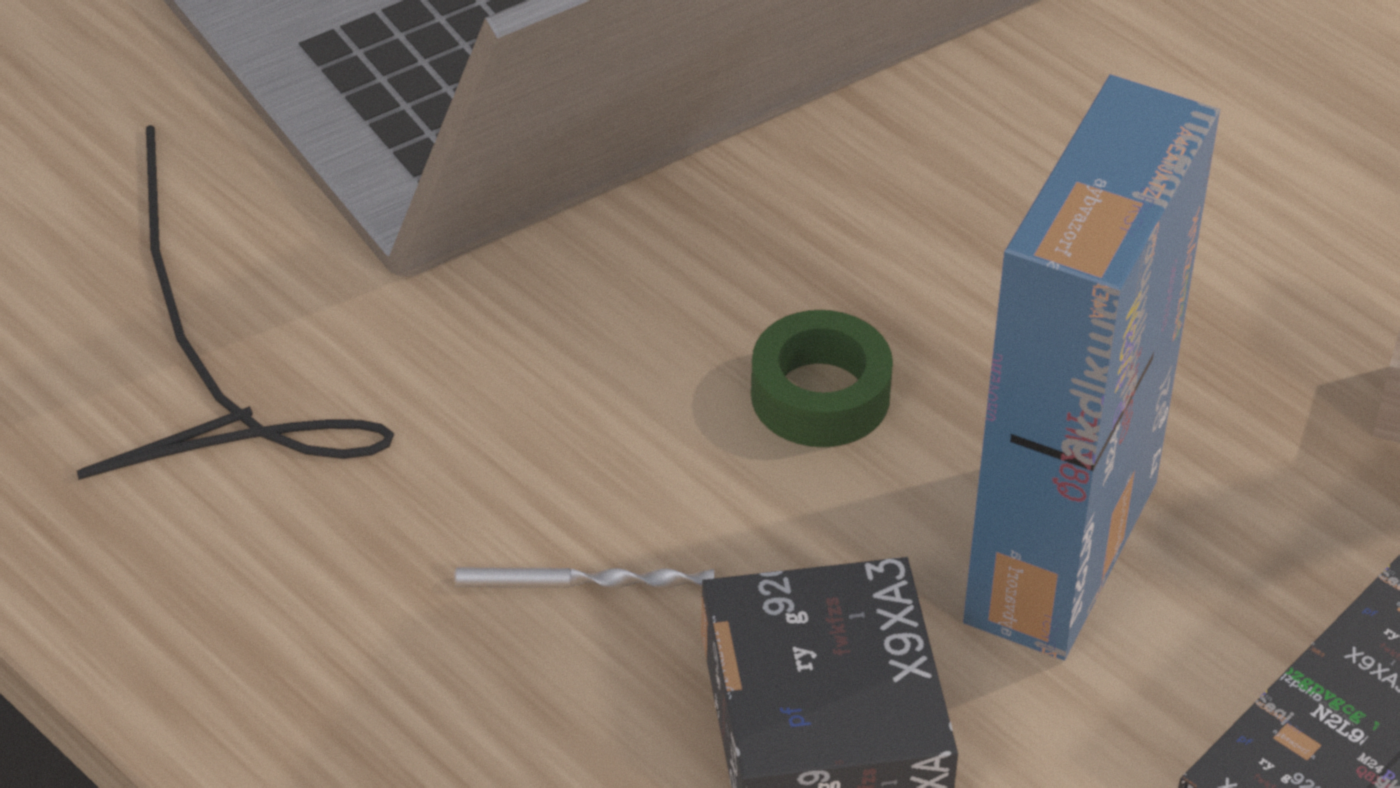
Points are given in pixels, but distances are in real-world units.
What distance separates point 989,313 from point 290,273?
26.4 centimetres

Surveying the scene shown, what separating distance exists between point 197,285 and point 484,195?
0.12 metres

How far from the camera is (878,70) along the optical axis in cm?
132.7

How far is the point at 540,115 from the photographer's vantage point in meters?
1.16

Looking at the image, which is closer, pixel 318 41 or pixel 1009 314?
pixel 1009 314

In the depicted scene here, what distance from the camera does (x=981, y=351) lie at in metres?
1.23

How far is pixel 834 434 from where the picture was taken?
1.19 m

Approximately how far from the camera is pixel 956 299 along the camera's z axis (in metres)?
1.24

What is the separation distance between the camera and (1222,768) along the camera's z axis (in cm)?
106.1

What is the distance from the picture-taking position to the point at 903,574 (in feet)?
3.65

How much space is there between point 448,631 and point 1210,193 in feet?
1.18

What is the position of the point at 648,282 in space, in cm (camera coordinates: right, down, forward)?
(-1.9, -4.2, 124.7)

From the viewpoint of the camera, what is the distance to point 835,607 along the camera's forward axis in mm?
1101

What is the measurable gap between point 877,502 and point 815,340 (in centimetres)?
7.2

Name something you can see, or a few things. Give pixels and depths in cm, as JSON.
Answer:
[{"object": "box", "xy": [1086, 362], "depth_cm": 102.1}]

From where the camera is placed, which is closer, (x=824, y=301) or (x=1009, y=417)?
(x=1009, y=417)

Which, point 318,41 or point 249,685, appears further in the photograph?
point 318,41

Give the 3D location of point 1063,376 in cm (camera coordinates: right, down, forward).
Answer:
(11.3, -0.5, 102.9)
